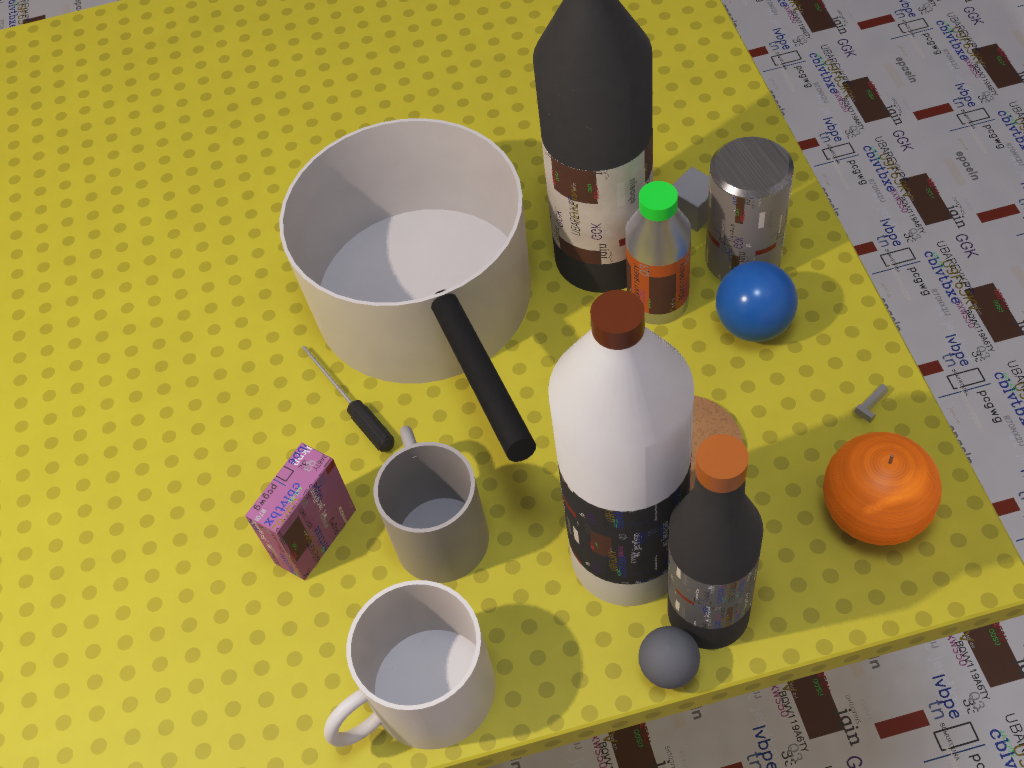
Prompt: Is the bottle at [659, 254] or is the surface at [914, 242] the farther one from the camera?
Response: the surface at [914, 242]

Prompt: How far is the ball at [669, 657] from me, looking through this camera (inches)?
Response: 33 inches

Prompt: How much distance separates the camera from the mug at [416, 667] (inches)?
Response: 35 inches

Prompt: Depth of the surface at [997, 227] from the viewer (inches)?
Response: 79 inches

Prompt: How far does the mug at [416, 667] sit from the bottle at [659, 254] (inches)?
Response: 15 inches

Prompt: What's the depth to the surface at [360, 410] (inches)?
Response: 40 inches

